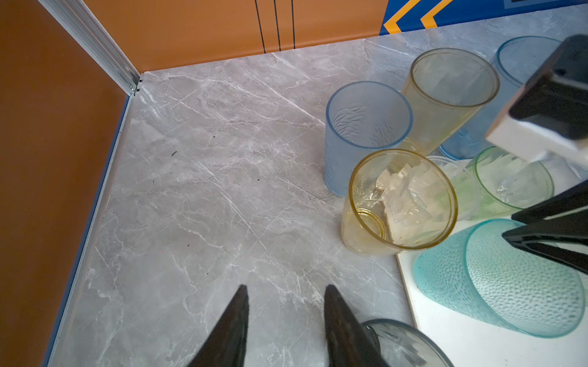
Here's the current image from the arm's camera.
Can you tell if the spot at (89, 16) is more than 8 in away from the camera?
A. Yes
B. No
A.

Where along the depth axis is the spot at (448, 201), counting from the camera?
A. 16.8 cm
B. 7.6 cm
A.

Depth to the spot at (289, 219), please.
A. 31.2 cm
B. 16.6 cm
A.

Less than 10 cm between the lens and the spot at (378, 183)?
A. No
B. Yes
A.

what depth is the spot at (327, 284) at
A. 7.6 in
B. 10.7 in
B.

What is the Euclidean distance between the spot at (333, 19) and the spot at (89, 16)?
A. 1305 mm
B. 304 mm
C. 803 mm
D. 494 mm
D.

